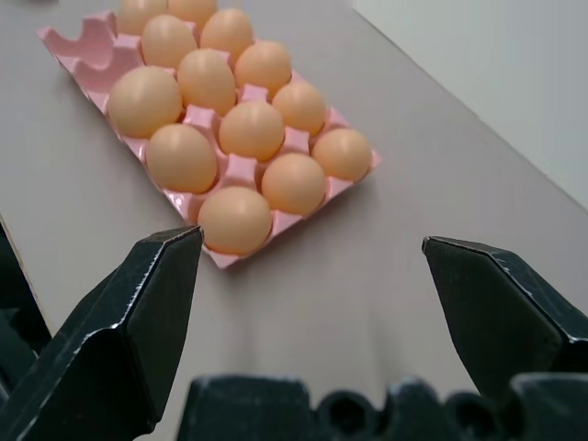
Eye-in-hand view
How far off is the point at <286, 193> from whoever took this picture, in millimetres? 212 millimetres
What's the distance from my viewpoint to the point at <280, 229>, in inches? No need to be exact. 8 inches
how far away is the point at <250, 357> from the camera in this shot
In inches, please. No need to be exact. 8 inches
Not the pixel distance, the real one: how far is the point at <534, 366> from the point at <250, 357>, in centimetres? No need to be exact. 15 centimetres
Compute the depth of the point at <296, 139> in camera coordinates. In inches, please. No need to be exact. 9 inches
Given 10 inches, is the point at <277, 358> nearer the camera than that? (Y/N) Y
